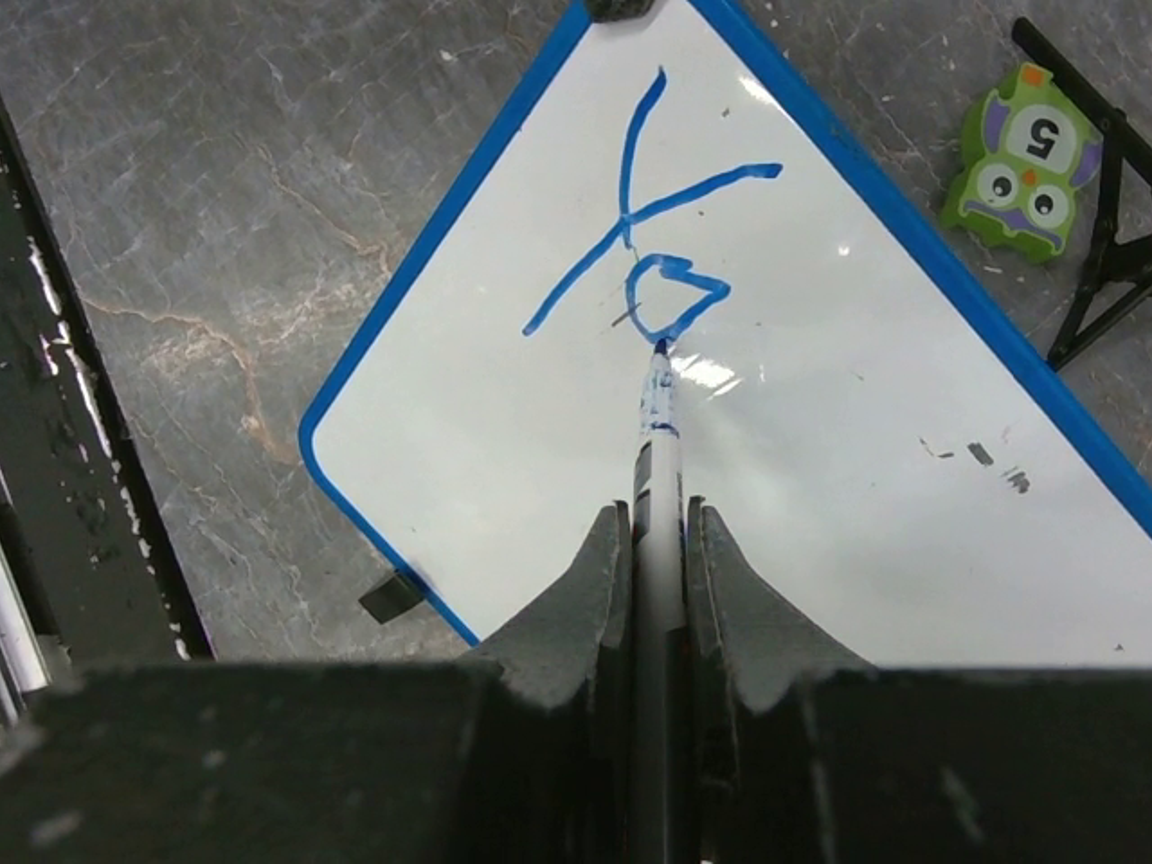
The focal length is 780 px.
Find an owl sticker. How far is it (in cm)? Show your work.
Pixel: (1028, 135)
Edges: (990, 243), (1056, 87)
Size in the image = √((1056 − 990)² + (243 − 87)²) = 169 px
Real size ≈ 6.7 cm
Distance = focal length × real size / size in the image = 780 × 6.7 / 169 = 30.9 cm
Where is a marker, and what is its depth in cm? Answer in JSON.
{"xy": [663, 711], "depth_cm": 9.2}
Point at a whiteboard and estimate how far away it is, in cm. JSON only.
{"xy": [668, 193], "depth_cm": 17.2}
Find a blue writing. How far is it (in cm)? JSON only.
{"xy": [674, 269], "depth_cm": 18.1}
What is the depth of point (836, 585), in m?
0.203
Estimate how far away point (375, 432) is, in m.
0.254
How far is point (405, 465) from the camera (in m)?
0.256
